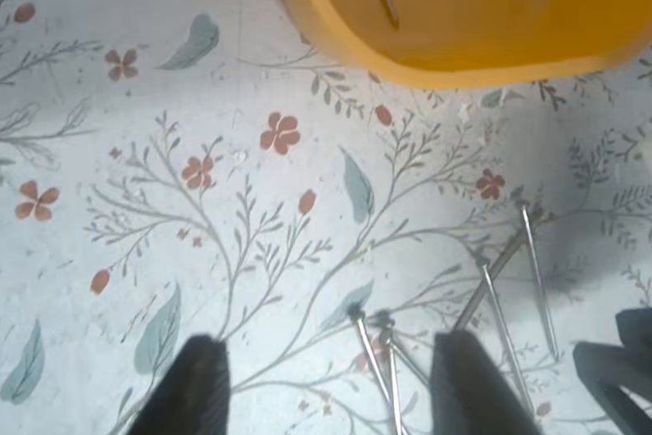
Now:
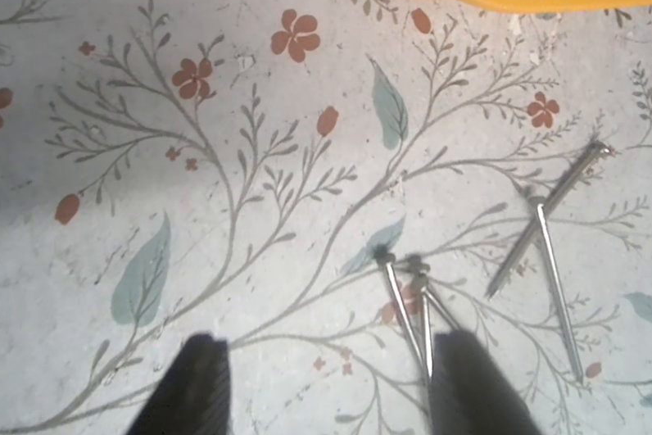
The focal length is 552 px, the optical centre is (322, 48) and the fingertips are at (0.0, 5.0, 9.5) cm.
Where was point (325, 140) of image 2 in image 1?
[305, 218]
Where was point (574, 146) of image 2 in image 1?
[518, 213]
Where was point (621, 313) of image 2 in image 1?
[567, 358]
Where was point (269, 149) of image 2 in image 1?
[260, 227]
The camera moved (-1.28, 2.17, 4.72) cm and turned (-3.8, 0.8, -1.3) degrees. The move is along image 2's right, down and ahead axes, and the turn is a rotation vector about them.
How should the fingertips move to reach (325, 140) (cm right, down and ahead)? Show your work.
In image 1: (305, 218)
Lens distortion: small, but non-square pixels can throw off triangulation
Estimated depth ≈ 18.7 cm
Right of the camera ≈ 0.1 cm
Down from the camera ≈ 2.9 cm
Offset = (right, down, depth) - fingertips = (0.1, 2.9, 18.7) - (0.0, 5.0, 9.5) = (0.1, -2.1, 9.2) cm
Between the fingers? no
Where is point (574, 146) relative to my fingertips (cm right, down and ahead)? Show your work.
In image 1: (518, 213)
Lens distortion: small
Without the rotation = (518, 213) rotated by (3.8, -0.8, 1.3) degrees = (503, 177)
Parallax in x = 503 - 574 = -71 px
Pixels from centre = 503 - 322 = 181 px
Depth = (focal length * move right - pixels from centre * move ahead) / parallax = (552 * (-1.28) - 181 * 4.72) / (-71) = (-706.56 - 854.32) / (-71) = -1560.88 / (-71) = 22.0 cm
Right of the camera ≈ 10.0 cm
Down from the camera ≈ 3.6 cm
Offset = (right, down, depth) - fingertips = (10.0, 3.6, 22.0) - (0.0, 5.0, 9.5) = (10.0, -1.4, 12.5) cm
Between the fingers? no
